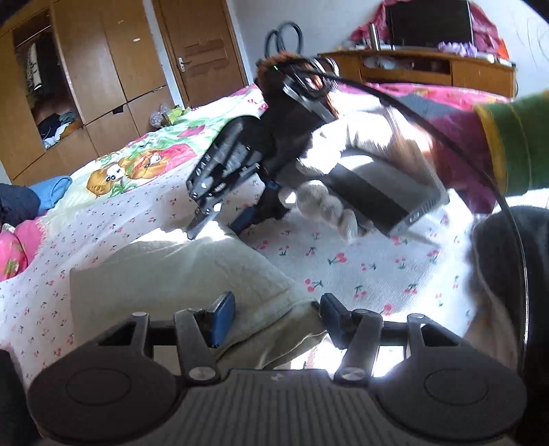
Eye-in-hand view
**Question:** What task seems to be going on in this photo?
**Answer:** Someone with a hand-held gripper seems to be handling or folding a grey-green piece of cloth on a bed.

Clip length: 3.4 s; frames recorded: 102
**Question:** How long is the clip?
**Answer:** 3.4 s

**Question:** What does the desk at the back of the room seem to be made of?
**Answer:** It seems to be made of wood.

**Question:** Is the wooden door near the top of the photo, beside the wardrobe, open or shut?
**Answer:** The door looks shut.

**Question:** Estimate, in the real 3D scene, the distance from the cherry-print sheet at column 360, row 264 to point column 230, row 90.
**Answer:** 3.20 meters.

